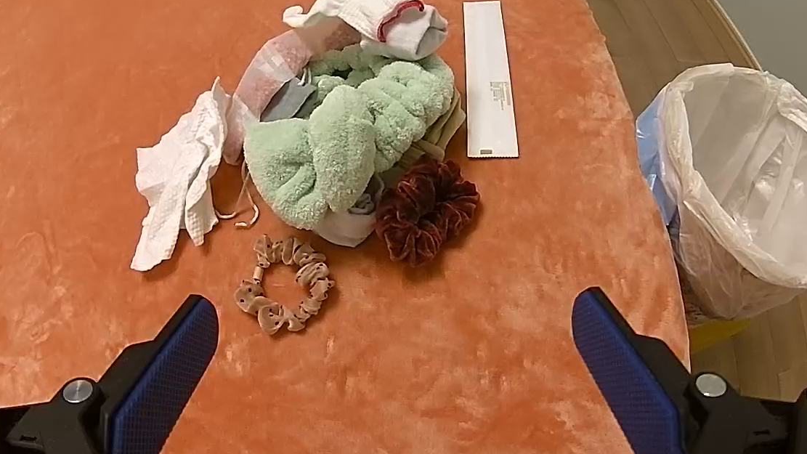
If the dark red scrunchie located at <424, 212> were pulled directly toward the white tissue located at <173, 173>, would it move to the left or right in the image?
left

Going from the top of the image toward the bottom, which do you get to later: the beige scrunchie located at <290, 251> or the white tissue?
the beige scrunchie

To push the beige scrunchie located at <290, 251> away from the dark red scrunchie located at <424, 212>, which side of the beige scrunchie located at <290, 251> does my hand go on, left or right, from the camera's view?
right

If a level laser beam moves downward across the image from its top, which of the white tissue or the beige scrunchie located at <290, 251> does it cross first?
the white tissue

